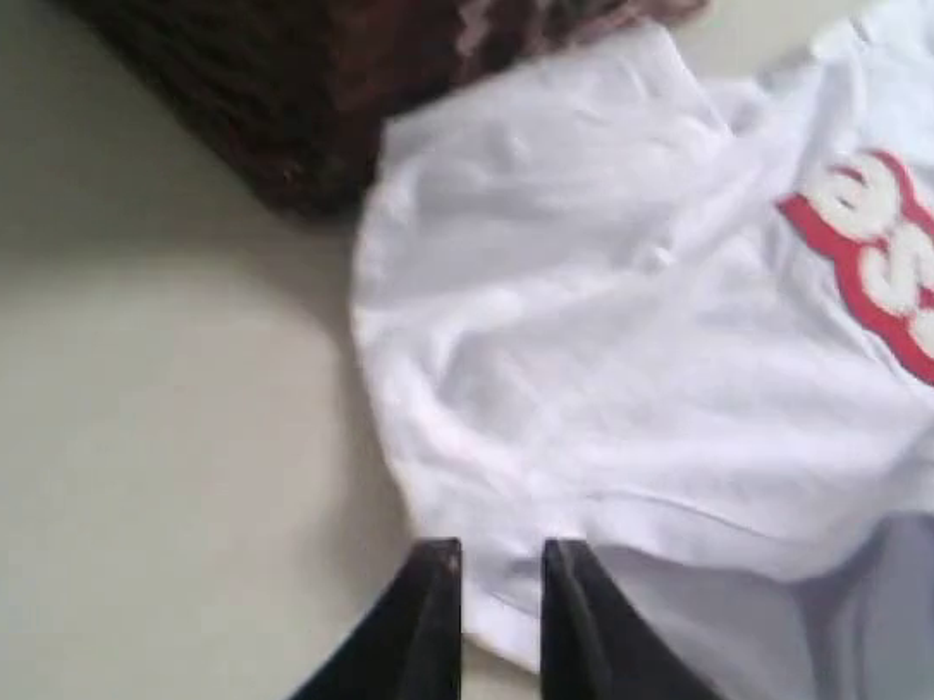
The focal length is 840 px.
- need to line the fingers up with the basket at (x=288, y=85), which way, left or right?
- left
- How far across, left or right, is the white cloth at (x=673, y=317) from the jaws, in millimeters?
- 63 mm to the right
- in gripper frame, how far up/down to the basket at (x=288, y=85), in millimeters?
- 63 mm up
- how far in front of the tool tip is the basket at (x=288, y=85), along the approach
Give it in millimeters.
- 191 mm
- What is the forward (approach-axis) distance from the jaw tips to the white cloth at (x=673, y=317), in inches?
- 8.0 in
